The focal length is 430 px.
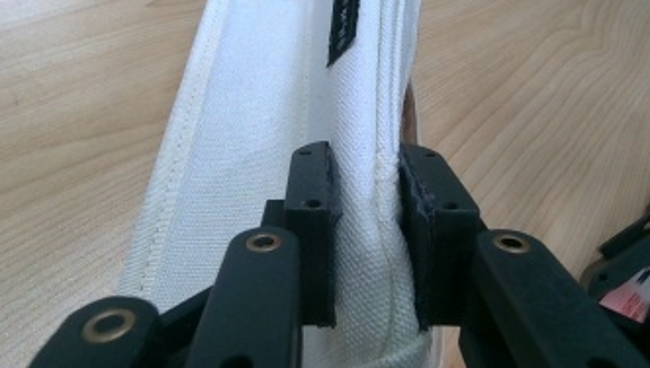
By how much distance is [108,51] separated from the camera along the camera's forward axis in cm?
20.4

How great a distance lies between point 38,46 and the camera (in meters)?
0.196

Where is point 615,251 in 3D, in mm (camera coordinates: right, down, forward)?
(115, 27, 164)

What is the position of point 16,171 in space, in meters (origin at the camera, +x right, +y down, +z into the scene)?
(-0.117, -0.005, 0.164)

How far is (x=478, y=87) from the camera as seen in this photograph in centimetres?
26.9

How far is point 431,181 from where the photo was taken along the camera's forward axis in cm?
9.3

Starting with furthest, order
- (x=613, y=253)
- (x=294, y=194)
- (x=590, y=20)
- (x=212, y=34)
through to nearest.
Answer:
(x=590, y=20), (x=212, y=34), (x=613, y=253), (x=294, y=194)

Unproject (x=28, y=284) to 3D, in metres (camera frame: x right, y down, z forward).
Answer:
(-0.100, 0.034, 0.146)

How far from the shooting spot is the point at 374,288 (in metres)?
0.092

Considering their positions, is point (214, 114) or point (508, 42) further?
point (508, 42)

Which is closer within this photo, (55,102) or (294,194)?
(294,194)

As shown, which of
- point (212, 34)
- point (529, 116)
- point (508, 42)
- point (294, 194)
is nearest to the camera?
point (294, 194)

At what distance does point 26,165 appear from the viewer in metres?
0.166

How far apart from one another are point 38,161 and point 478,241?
16.8cm

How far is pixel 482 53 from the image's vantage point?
290mm

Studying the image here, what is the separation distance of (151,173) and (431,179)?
127mm

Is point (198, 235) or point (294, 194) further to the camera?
point (198, 235)

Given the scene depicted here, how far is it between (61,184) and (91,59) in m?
0.067

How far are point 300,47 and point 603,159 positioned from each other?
0.205 metres

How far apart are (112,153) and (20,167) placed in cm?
3.2

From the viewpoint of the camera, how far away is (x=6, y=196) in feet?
0.520

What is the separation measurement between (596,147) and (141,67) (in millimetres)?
274

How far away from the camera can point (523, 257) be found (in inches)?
2.80
